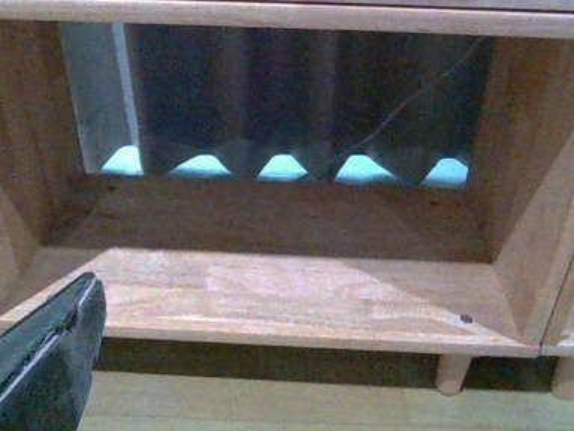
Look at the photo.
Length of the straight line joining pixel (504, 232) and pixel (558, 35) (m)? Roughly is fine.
The estimated distance from pixel (558, 35) to pixel (504, 232) is 0.30 m.
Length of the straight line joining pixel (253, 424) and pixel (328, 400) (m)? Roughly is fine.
The estimated distance from pixel (328, 400) to pixel (253, 424) is 0.10 m.
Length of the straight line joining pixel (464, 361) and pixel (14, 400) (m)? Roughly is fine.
The estimated distance from pixel (14, 400) to pixel (464, 361) is 0.67 m.
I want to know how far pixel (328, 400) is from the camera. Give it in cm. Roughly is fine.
The camera is separated from pixel (328, 400) by 73 cm.
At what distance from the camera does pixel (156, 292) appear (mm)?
Along the camera's viewing axis, pixel (156, 292) is 672 mm out.
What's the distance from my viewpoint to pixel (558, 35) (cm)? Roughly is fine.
The range from the camera to pixel (558, 35) is 41 cm.
